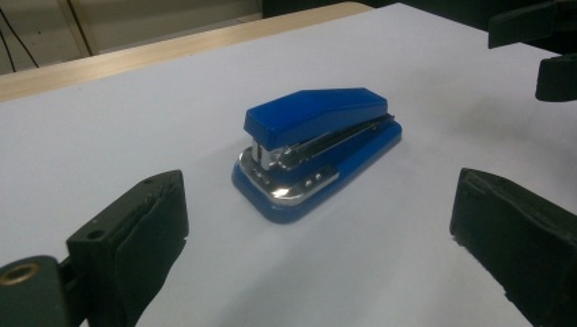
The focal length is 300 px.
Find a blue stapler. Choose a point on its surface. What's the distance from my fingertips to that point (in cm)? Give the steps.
Where the fingertips would meet: pixel (313, 183), depth ≈ 11.4 cm
Blue stapler: pixel (323, 131), depth ≈ 17.3 cm
Ahead = object depth - fingertip depth = 17.3 - 11.4 = 5.9 cm
Right of the fingertips ≈ 1.0 cm
Down from the fingertips ≈ -2.6 cm
Distance = √(ahead² + right² + down²) = √(5.9² + 1.0² + (-2.6)²) = 6.5 cm
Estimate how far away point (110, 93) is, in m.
0.26
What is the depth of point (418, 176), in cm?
20.8
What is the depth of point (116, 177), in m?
0.19
